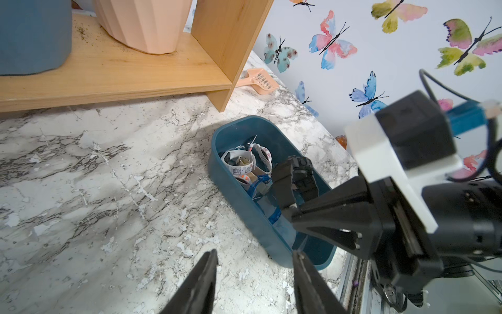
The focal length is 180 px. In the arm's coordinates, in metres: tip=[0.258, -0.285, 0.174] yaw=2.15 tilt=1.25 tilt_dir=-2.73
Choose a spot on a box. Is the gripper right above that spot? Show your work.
Box: at (231, 176)
Spot straight below the gripper: (189, 297)
Gap right in the picture ≈ 0.011 m
Gap up in the picture ≈ 0.116 m
Picture right, in the arm's axes = (cos(yaw), sin(yaw)) = (cos(2.15), sin(2.15)) = (-0.547, 0.837)
Picture up, in the arm's axes = (-sin(yaw), cos(yaw)) = (-0.837, -0.547)
Move = gap right × picture right + gap up × picture up = 0.011 × (-0.547, 0.837) + 0.116 × (-0.837, -0.547) = (-0.103, -0.054) m
Goal = tip + move = (0.258, -0.285) + (-0.103, -0.054) = (0.155, -0.339) m
Length of the move = √((-0.103)² + (-0.054)²) = 0.116 m
Lined up (within 0.02 m)? 0.116 ≥ 0.02, so no
